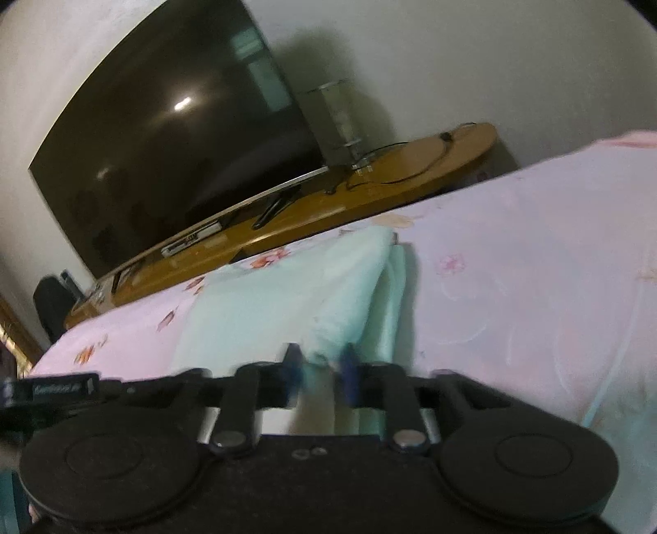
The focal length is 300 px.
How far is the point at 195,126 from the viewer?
0.734 metres

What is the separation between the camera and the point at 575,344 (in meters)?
0.118

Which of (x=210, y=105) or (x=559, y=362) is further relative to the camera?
(x=210, y=105)

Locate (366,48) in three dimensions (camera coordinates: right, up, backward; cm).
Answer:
(14.2, 71.2, -73.9)

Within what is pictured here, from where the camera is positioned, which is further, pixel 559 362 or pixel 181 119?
pixel 181 119

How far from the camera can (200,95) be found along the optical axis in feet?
2.230

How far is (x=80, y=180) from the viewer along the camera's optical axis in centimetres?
86.6

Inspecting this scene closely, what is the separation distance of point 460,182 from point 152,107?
2.846 ft

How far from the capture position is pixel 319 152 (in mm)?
741

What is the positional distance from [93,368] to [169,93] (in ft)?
2.439

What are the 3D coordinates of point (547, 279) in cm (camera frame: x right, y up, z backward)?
(15.1, 0.0, -16.2)

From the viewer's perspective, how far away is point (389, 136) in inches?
35.25

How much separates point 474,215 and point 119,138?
102.7 cm

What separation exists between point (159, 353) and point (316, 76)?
2.963 ft

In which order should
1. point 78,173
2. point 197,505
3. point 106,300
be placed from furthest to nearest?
1. point 106,300
2. point 78,173
3. point 197,505

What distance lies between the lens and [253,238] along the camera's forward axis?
759 mm

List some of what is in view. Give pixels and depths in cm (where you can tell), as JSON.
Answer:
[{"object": "wooden TV stand", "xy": [288, 230], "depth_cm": 70.4}, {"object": "dark television", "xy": [173, 156], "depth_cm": 79.5}, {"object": "pale mint-white garment", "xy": [288, 296]}]

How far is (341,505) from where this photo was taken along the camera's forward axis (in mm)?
40
